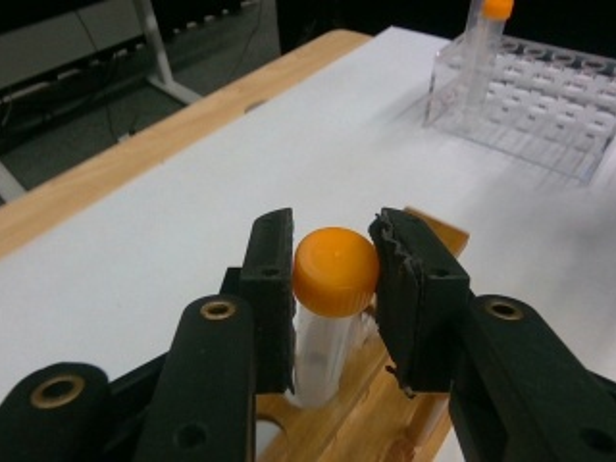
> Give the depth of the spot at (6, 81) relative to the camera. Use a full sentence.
From the viewpoint of this photo, the spot at (6, 81) is 140.6 centimeters away.
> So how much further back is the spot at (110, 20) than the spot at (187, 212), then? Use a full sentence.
Compared with the spot at (187, 212), the spot at (110, 20) is farther from the lens by 121.4 centimeters.
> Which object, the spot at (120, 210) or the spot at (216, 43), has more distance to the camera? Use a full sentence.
Between the spot at (216, 43) and the spot at (120, 210), the one that lies farther from the camera is the spot at (216, 43).
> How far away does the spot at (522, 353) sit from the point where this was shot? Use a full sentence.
Looking through the camera, the spot at (522, 353) is about 6.2 centimeters away.
